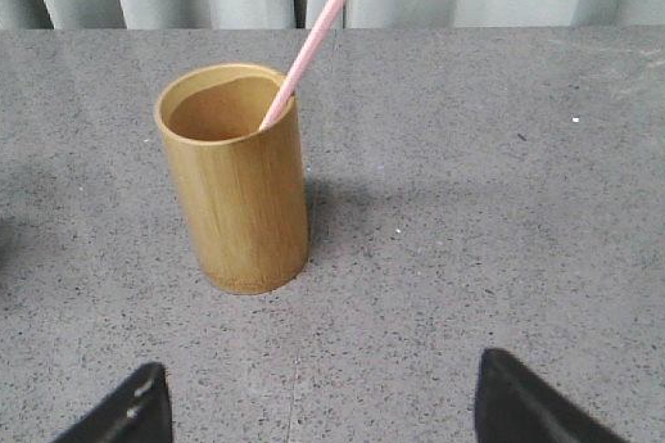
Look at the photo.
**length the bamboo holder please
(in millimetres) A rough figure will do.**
About 147mm.

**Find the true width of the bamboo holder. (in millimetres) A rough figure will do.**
About 75mm.

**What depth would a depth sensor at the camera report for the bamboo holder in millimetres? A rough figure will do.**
About 346mm.

